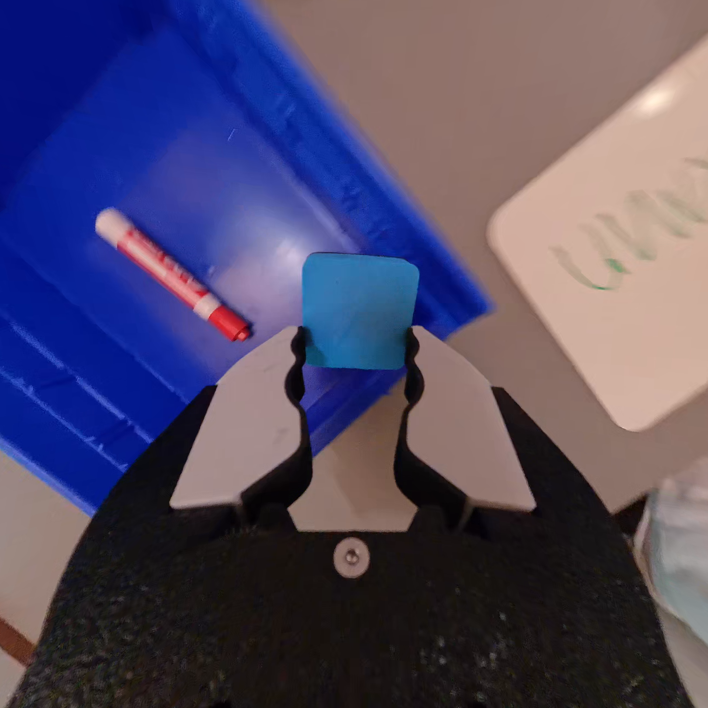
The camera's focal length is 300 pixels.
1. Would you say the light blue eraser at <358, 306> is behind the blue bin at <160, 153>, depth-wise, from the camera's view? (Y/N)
N.
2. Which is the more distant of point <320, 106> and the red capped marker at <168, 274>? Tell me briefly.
The more distant is the red capped marker at <168, 274>.
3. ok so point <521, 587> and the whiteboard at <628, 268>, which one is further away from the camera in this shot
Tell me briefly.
Farther: the whiteboard at <628, 268>
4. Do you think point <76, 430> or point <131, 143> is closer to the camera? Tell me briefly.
Point <76, 430> is nearer the lens.
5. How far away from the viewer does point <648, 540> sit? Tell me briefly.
Roughly 0.367 meters.
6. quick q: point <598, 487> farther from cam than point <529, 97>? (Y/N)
Y.
